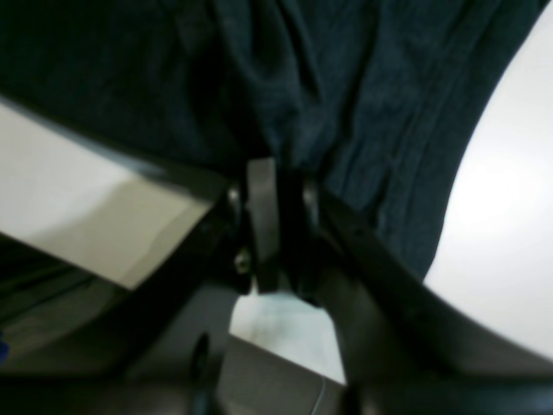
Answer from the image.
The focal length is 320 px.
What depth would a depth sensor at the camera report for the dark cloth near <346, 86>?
Approximately 12.6cm
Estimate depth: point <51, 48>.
Approximately 12.0cm
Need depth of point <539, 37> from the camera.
Approximately 13.7cm
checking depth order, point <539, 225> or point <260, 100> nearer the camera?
Point <260, 100>
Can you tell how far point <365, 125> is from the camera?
Approximately 12.5cm
